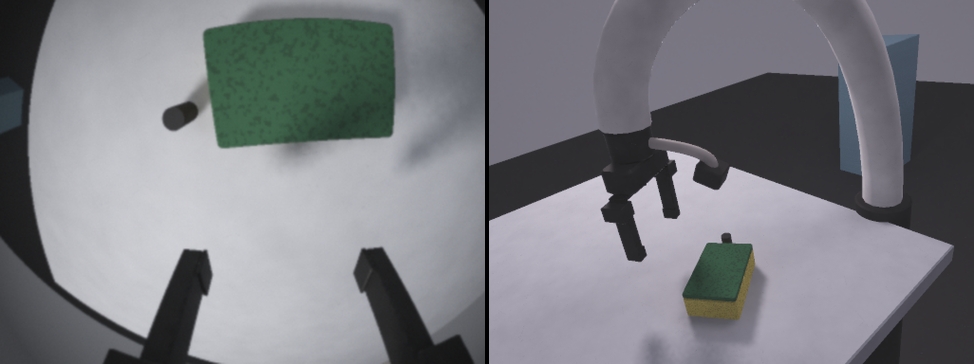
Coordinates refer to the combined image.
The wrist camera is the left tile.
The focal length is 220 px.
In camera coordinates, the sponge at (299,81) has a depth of 4.2 in.
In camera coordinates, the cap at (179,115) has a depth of 5.1 in.
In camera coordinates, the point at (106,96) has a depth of 6.3 in.
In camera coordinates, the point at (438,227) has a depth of 7.0 in.
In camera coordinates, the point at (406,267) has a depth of 8.2 in.
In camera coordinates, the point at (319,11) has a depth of 4.4 in.
